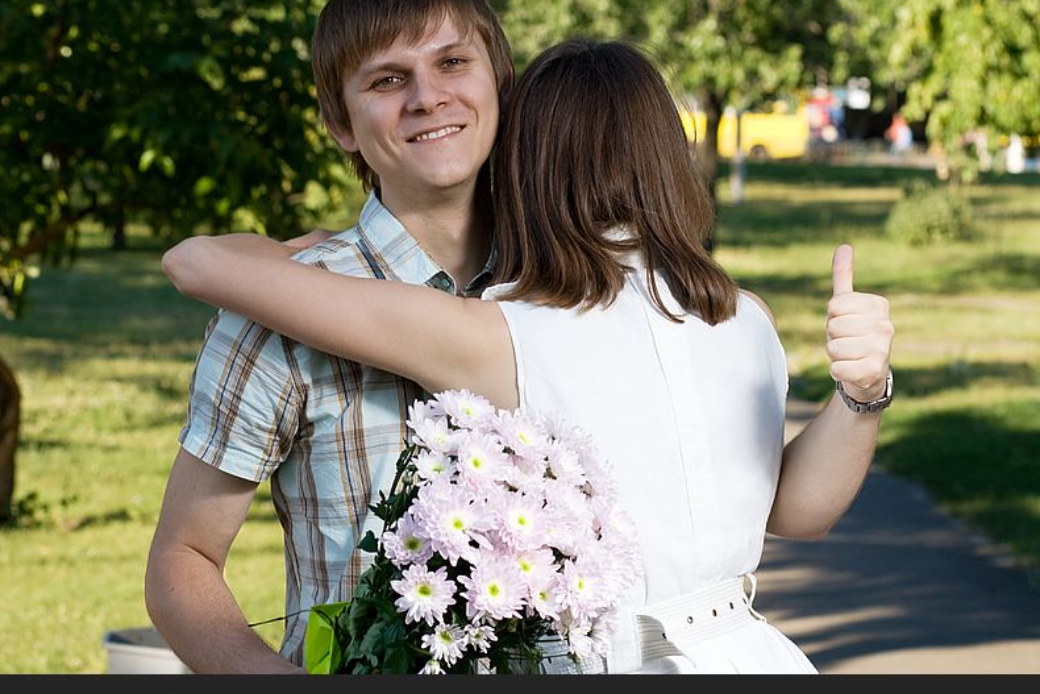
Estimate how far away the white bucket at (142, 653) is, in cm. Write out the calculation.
Endpoints: (105, 670), (190, 670)
Actual size ≈ 27.8 cm
Size in pixels = 190 − 105 = 85 px
Focal length ≈ 1720 px
Distance from the camera = focal length × actual size ÷ size in pixels = 1720 × 27.8 ÷ 85 = 562.5 cm
